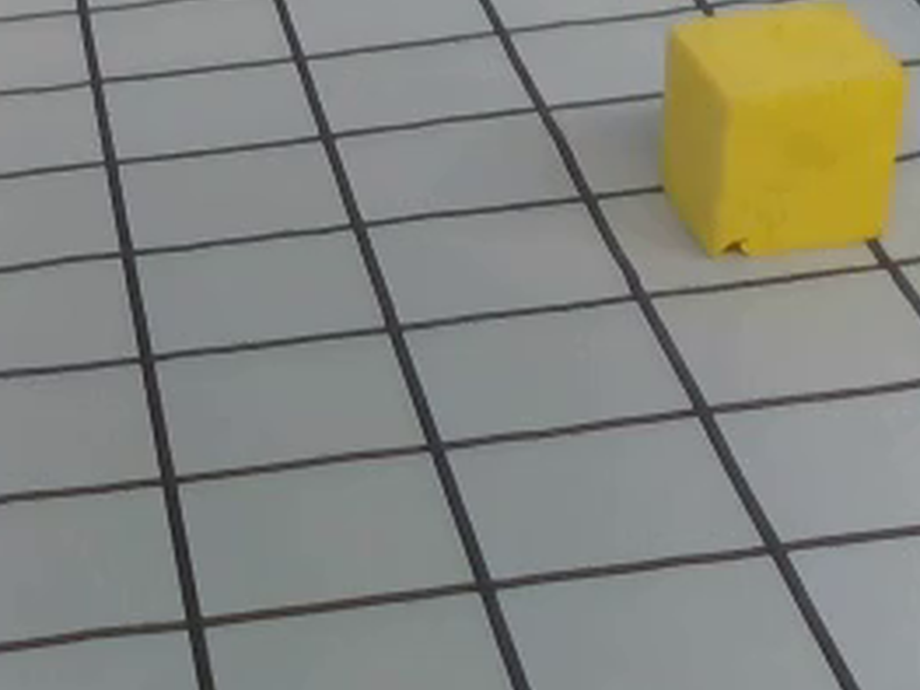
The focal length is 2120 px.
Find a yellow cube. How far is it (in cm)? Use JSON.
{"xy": [785, 103], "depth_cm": 41.0}
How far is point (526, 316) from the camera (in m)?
0.421
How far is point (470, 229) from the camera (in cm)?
45.0
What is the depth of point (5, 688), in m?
0.345
